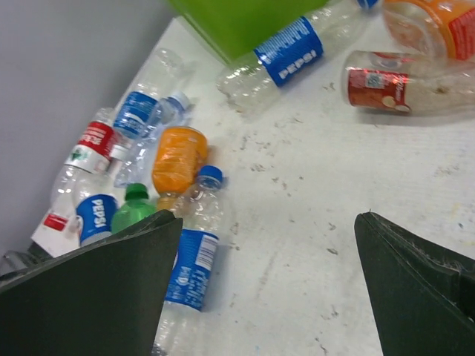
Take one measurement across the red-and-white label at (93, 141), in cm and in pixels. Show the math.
Real size ≈ 8.9 cm
Endpoints: (84, 169), (100, 122)
Size in the image = √((100 - 84)² + (169 - 122)²) = 50 px
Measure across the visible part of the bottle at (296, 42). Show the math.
Real size ≈ 5.4 cm
Endpoints: (286, 27), (310, 63)
Size in the image = √((310 - 286)² + (63 - 27)²) = 43 px
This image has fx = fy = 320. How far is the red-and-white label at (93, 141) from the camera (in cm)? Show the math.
Distance = focal length × real size / size in the image = 320 × 8.9 / 50 = 57.0 cm
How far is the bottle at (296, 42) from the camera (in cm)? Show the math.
Distance = focal length × real size / size in the image = 320 × 5.4 / 43 = 40.2 cm
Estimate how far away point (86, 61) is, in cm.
68.2
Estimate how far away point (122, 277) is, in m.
0.092
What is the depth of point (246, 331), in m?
0.302
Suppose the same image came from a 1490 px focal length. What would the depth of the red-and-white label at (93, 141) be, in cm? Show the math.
Distance = focal length × real size / size in the image = 1490 × 8.9 / 50 = 265.2 cm
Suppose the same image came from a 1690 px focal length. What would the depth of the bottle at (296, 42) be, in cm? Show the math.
Distance = focal length × real size / size in the image = 1690 × 5.4 / 43 = 212.2 cm
